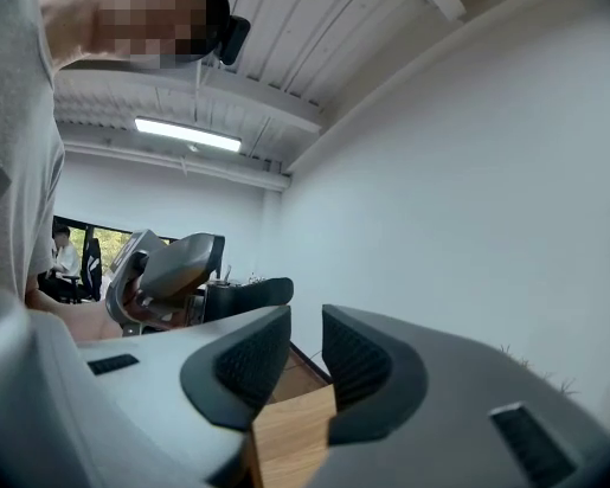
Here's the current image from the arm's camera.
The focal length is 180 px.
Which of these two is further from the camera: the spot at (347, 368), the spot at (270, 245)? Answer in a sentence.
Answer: The spot at (270, 245) sits farther back.
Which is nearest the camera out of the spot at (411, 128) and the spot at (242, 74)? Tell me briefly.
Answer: The spot at (411, 128).
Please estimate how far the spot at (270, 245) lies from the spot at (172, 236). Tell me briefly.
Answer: Approximately 183.9 cm.
